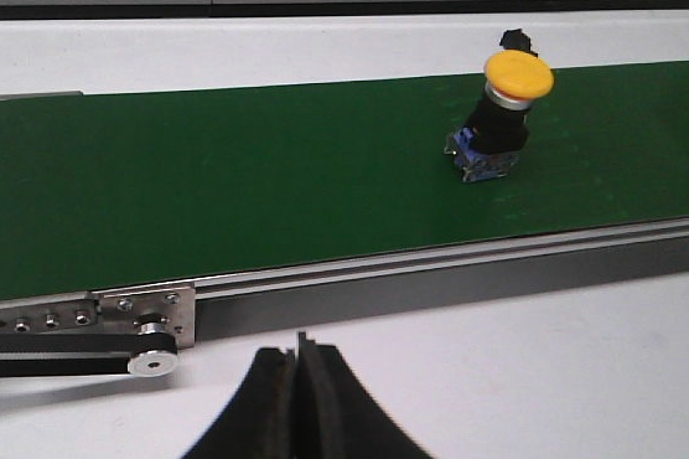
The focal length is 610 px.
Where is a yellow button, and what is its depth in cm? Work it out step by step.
Location: (519, 75)
Endpoints: (486, 65), (553, 84)
Span in the image = √((553 − 486)² + (84 − 65)²) = 70 px
Actual span ≈ 3.7 cm
Distance from the camera = focal length × actual span / span in the image = 610 × 3.7 / 70 = 32.2 cm
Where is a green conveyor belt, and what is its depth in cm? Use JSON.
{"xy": [109, 190], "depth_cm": 35.1}
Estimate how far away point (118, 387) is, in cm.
35.3
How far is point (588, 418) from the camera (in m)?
0.373
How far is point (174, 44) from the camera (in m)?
0.547
